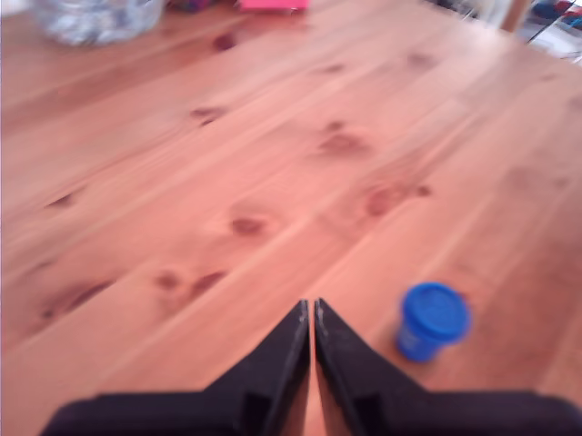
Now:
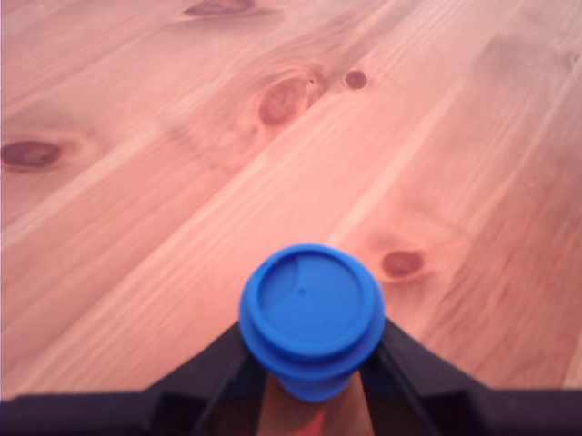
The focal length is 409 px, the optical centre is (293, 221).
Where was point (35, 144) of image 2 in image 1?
[248, 221]
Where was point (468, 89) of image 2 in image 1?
[494, 199]
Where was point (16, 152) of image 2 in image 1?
[239, 224]
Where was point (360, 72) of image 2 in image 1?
[426, 186]
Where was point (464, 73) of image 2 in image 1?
[491, 189]
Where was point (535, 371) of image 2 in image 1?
[532, 360]
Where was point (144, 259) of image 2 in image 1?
[312, 284]
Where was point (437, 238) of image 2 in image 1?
[475, 286]
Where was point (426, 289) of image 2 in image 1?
[469, 313]
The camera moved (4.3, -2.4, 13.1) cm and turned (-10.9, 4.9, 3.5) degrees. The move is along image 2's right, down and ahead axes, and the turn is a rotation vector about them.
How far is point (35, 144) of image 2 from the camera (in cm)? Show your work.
Match in image 1: (248, 221)
Lens distortion: small
Corrected for the turn = (248, 221) rotated by (10.9, -4.9, -3.5) degrees = (209, 146)
Parallax in x = 209 - 35 = 174 px
Pixels from centre = 209 - 293 = -84 px
Depth = (focal length * move right - pixels from centre * move ahead) / parallax = (409 * 4.3 - (-84) * 13.1) / 174 = (1758.7 - (-1100.4)) / 174 = 2859.1 / 174 = 16.4 cm
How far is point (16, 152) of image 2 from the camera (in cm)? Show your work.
Match in image 1: (239, 224)
Lens distortion: small
Corrected for the turn = (239, 224) rotated by (10.9, -4.9, -3.5) degrees = (200, 149)
Parallax in x = 200 - 16 = 184 px
Pixels from centre = 200 - 293 = -93 px
Depth = (focal length * move right - pixels from centre * move ahead) / parallax = (409 * 4.3 - (-93) * 13.1) / 184 = (1758.7 - (-1218.3)) / 184 = 2977 / 184 = 16.2 cm
